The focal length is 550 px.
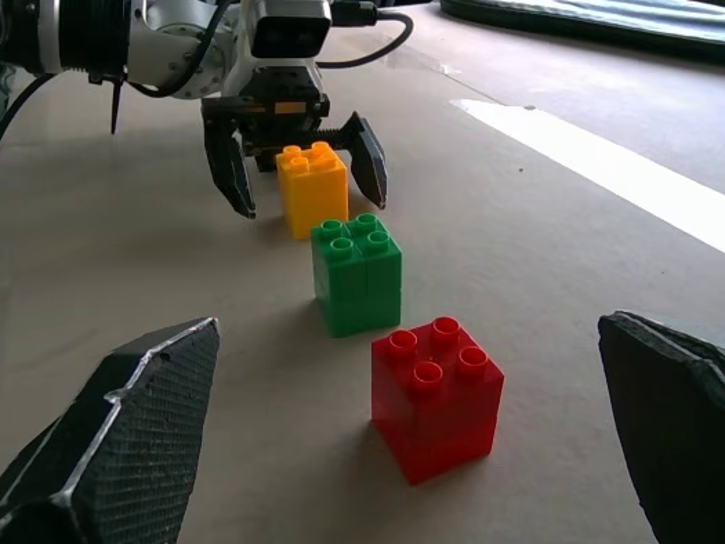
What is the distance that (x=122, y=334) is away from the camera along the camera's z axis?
23.5 cm

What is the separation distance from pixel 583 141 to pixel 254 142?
236mm

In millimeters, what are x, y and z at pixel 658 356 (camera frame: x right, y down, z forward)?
(43, 12, 78)

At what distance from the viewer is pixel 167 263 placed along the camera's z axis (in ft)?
0.92

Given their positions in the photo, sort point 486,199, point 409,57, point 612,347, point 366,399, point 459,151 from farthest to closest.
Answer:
point 409,57
point 459,151
point 486,199
point 366,399
point 612,347

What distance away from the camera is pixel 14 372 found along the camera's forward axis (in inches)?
8.57

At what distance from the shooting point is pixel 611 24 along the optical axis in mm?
611

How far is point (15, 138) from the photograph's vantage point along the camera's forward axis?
1.332ft

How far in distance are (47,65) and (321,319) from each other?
258 millimetres

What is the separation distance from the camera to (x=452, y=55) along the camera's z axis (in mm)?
595

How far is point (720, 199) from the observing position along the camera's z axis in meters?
0.32

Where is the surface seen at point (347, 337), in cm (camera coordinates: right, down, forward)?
(-0.6, 2.8, 23.3)

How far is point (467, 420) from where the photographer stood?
0.17 metres

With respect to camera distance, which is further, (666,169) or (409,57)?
(409,57)

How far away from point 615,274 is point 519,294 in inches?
2.01

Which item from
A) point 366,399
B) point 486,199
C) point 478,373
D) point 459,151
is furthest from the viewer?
point 459,151

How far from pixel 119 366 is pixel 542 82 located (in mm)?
517

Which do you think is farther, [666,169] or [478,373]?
[666,169]

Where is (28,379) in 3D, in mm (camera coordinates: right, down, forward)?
(-132, 42, 215)

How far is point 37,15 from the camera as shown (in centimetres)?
32.4

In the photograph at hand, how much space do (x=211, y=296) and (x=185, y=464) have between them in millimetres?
180

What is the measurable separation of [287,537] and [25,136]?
384 millimetres
